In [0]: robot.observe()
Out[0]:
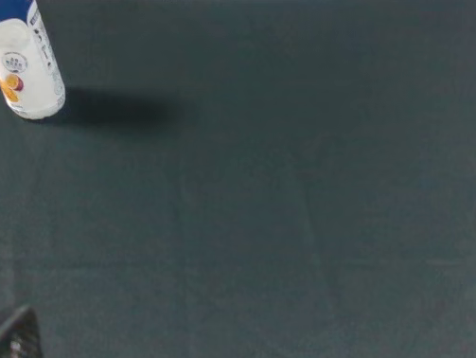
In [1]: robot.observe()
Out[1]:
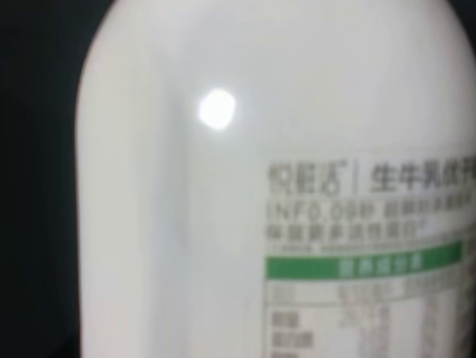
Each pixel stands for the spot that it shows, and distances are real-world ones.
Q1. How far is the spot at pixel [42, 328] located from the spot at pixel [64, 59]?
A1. 9.3cm

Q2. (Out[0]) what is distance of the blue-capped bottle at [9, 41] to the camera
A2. 44.6cm

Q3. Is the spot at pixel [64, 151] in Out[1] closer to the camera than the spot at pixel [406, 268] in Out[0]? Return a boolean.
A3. true

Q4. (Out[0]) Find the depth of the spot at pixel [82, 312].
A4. 39.3cm

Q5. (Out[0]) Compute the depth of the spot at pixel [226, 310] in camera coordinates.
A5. 39.6cm

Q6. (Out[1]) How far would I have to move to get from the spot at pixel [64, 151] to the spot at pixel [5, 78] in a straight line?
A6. 3.1cm

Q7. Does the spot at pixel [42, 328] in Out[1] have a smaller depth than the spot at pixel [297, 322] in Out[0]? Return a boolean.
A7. true

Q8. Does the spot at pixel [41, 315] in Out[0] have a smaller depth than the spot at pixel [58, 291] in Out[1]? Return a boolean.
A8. false

